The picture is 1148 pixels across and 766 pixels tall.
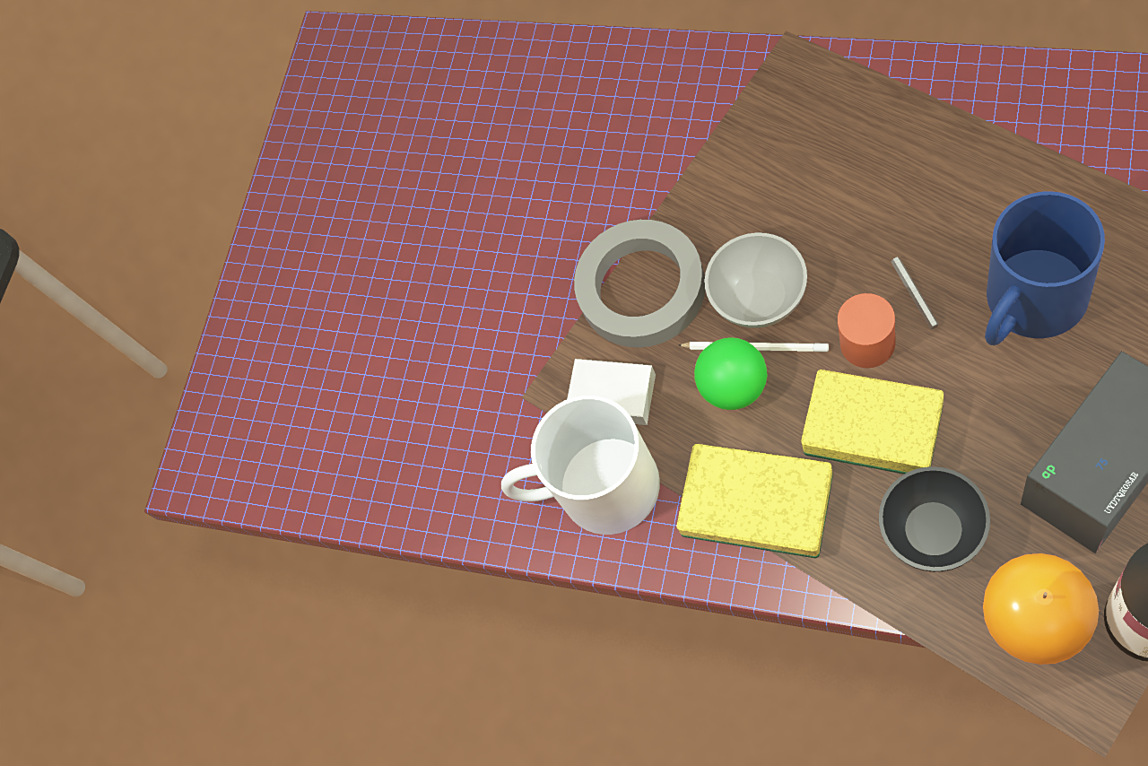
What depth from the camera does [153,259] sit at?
2.451 metres

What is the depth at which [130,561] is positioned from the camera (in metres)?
2.244

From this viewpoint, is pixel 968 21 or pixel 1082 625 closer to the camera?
pixel 1082 625

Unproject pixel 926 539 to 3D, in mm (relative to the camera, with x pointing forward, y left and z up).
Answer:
(1113, -279, -124)

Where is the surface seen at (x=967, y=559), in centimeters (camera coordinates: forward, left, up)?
(107.1, -29.9, -13.4)

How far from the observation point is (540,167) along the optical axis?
132.6 cm

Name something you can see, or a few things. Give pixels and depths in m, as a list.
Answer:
- bowl (756, 280): 1.228 m
- box (615, 385): 1.201 m

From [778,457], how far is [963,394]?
0.531 feet

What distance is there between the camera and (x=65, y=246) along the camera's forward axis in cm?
250.4

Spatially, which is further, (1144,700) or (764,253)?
(1144,700)

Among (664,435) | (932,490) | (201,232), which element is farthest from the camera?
(201,232)

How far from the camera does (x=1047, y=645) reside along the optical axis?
1.009 m

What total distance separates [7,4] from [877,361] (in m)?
2.209

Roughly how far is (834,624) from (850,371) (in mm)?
214

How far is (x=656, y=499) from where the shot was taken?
1176 mm

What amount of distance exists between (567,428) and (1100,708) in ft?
1.505

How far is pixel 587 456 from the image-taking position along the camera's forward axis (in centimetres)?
120.3

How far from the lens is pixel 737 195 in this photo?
1.268 metres
